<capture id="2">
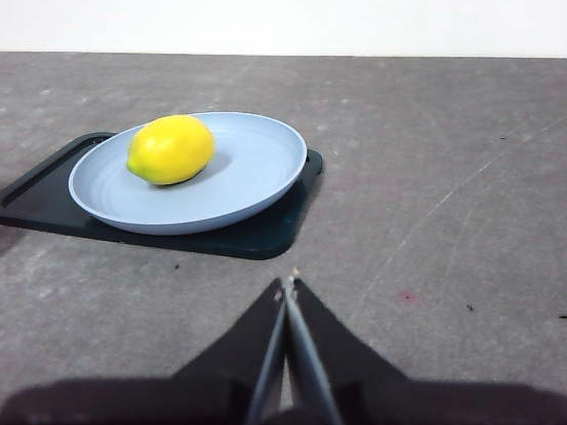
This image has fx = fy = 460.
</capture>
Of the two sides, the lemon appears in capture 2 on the left.
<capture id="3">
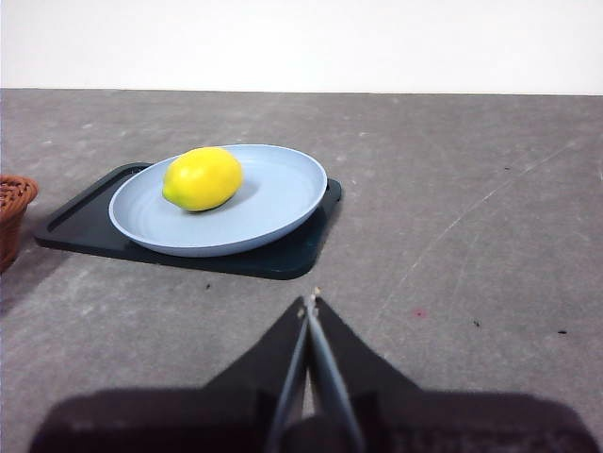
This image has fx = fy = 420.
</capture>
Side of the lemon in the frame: left.
